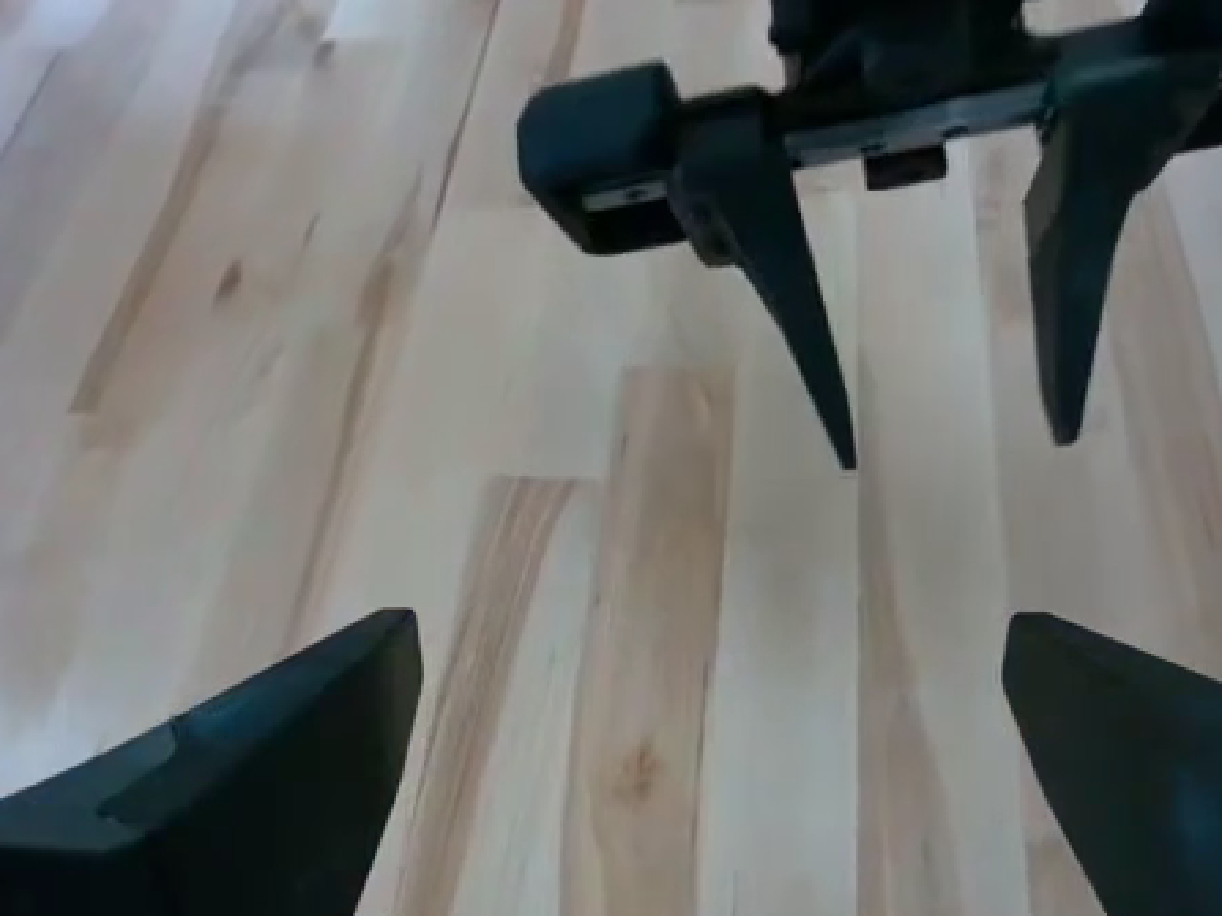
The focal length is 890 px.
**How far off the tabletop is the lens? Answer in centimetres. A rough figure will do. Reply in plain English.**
It's 27 cm up.

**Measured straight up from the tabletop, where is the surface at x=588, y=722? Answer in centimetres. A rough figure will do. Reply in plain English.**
Its height is 0 cm.

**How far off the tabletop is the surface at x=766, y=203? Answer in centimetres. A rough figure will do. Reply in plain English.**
Its height is 12 cm.

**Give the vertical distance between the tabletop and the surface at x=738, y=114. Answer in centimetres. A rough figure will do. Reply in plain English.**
It's 13 cm up.

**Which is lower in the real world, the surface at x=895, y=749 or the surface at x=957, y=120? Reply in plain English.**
It's the surface at x=895, y=749.

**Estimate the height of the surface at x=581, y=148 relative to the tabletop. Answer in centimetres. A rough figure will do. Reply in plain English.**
Its height is 13 cm.

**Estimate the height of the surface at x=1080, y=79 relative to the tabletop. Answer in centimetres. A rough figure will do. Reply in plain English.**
Its height is 14 cm.

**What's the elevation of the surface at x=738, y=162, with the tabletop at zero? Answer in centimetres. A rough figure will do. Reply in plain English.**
Its height is 13 cm.

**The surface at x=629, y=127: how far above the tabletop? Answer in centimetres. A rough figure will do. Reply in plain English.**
Its height is 13 cm.

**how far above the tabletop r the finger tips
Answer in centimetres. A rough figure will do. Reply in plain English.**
I'd estimate 17 cm.

